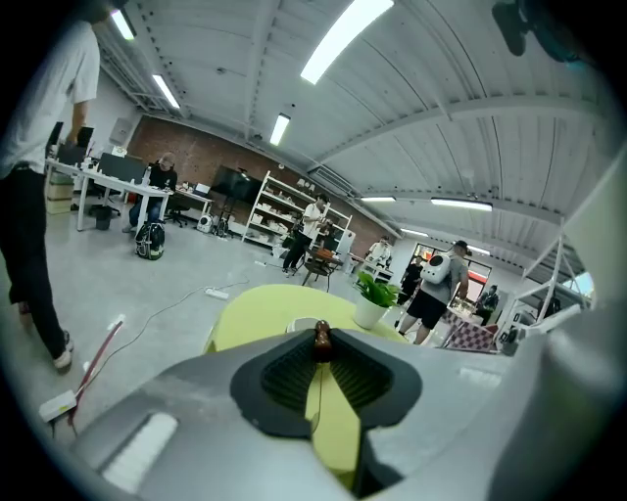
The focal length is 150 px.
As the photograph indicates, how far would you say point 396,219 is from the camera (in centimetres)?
482.6

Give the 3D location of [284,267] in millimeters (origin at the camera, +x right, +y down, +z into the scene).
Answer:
(-599, 301, 2795)

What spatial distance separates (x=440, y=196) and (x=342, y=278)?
3153 millimetres

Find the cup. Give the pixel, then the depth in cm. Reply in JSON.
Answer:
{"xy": [296, 324], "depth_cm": 25.8}

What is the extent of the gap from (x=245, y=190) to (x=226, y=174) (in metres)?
0.670

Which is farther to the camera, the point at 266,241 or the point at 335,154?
the point at 266,241

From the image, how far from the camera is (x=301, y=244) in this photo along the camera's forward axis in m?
2.696

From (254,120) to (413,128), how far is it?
3230mm

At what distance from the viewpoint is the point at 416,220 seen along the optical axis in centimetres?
427.5

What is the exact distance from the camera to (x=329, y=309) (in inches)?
20.61

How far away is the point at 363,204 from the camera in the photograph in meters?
4.828

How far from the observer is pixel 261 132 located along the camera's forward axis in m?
2.938

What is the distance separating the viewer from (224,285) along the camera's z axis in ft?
5.064

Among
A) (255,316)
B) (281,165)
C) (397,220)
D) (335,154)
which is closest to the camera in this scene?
(255,316)

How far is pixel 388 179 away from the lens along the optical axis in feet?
10.212

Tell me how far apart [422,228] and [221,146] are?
6514mm

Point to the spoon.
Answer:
[319,337]

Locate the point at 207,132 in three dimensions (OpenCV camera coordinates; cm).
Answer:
(-299.4, -331.1, 284.8)

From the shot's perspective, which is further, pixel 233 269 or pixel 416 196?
pixel 416 196
